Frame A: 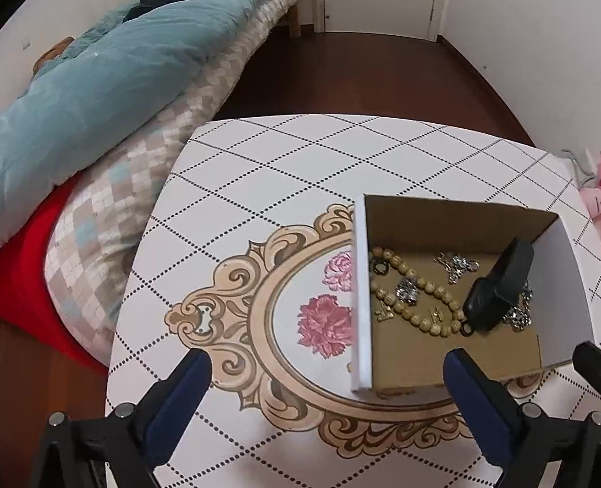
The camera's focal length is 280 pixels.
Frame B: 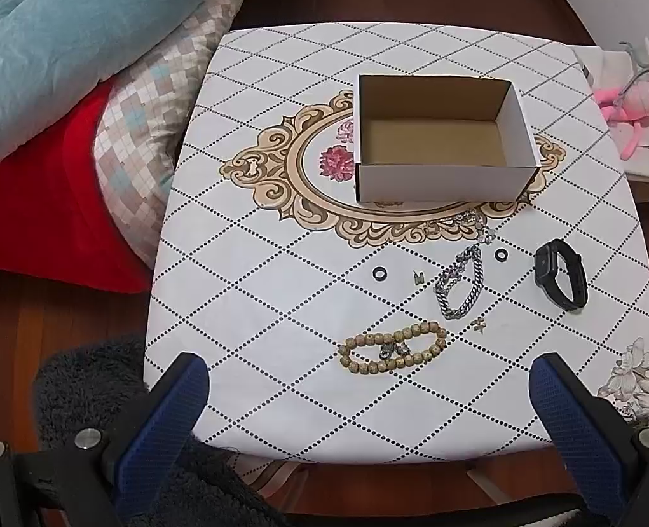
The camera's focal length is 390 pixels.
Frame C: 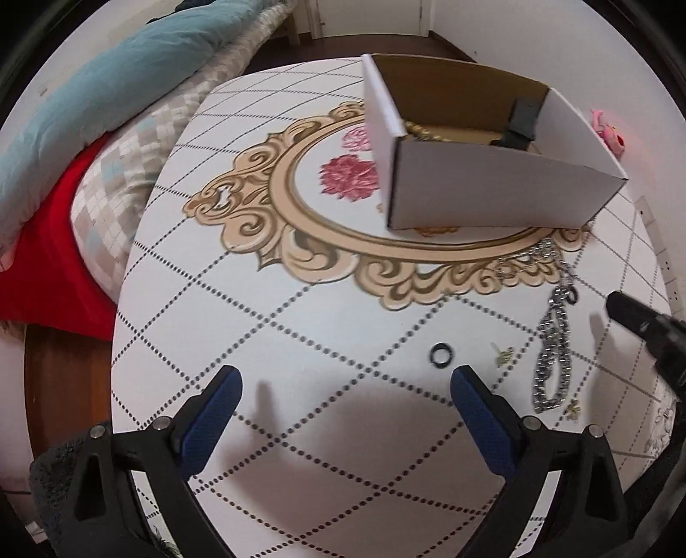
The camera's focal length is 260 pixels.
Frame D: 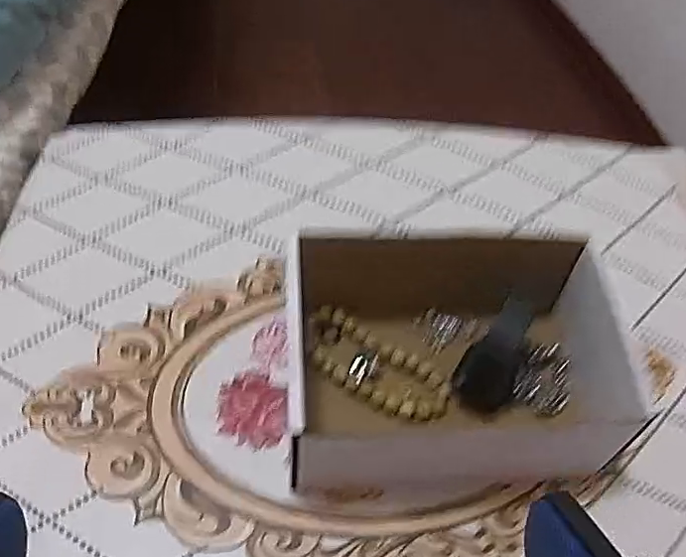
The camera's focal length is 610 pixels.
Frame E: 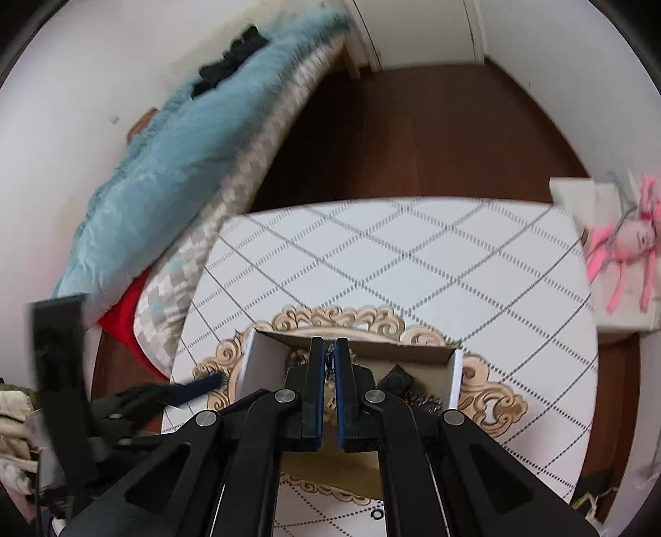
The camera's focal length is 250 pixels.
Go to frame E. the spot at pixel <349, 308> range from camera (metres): 0.281
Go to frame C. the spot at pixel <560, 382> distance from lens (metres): 0.119
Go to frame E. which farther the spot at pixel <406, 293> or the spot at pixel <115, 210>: spot at pixel <115, 210>
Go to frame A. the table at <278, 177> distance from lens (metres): 0.289
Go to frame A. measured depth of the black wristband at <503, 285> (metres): 0.159
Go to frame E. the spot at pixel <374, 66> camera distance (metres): 1.464
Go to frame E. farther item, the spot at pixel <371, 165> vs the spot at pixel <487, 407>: spot at pixel <371, 165>
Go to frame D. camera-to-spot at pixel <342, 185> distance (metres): 0.462
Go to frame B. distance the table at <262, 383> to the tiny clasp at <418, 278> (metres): 0.180
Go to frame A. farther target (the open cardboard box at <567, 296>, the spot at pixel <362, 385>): open cardboard box at <567, 296>
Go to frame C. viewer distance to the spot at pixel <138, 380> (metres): 0.136
